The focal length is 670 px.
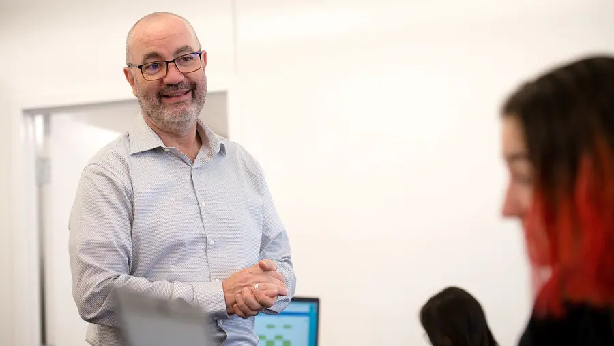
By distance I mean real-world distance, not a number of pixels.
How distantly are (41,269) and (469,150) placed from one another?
249cm

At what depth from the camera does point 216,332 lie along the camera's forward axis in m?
1.79

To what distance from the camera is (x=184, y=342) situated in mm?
1042

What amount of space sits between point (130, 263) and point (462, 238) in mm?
1732

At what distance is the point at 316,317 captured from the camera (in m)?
2.74

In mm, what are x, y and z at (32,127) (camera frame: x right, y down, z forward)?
(-1577, -264, 3820)

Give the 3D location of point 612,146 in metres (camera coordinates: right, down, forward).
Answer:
(0.38, -0.03, 0.82)

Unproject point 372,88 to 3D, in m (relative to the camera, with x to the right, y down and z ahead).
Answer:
(0.31, -0.40, 3.17)

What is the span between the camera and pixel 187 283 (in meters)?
1.72

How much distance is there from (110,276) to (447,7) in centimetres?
210

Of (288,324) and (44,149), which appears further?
(44,149)

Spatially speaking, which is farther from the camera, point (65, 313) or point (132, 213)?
point (65, 313)

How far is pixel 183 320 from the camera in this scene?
1046 millimetres

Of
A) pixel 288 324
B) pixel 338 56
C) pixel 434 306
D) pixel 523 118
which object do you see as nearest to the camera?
pixel 523 118

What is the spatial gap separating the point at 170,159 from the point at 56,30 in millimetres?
2209

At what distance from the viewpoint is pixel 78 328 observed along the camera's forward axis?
3787 mm

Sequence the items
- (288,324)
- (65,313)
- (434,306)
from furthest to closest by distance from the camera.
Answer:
(65,313) → (288,324) → (434,306)

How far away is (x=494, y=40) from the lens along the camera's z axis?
9.89 feet

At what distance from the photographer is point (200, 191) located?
186 centimetres

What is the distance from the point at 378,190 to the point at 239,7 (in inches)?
46.5

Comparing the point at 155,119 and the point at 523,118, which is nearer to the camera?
the point at 523,118

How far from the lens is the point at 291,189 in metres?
3.27

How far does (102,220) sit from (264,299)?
0.45 m
